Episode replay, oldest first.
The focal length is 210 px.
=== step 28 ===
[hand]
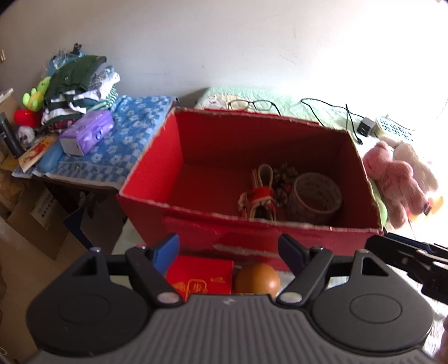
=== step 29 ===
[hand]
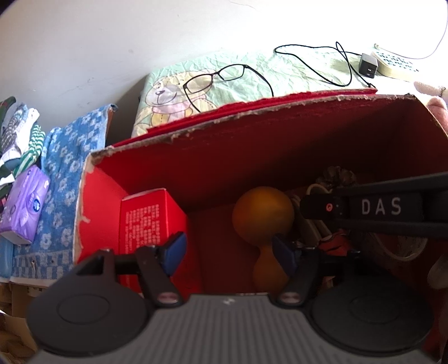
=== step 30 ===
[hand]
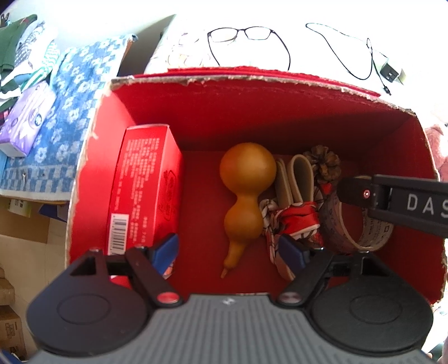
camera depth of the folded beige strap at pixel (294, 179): 0.201m.
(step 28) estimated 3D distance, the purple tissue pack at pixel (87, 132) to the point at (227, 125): 0.399m.
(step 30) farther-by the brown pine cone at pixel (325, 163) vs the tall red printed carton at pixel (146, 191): 0.063m.
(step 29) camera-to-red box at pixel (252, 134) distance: 0.150m.
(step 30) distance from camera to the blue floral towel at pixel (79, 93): 0.314m.
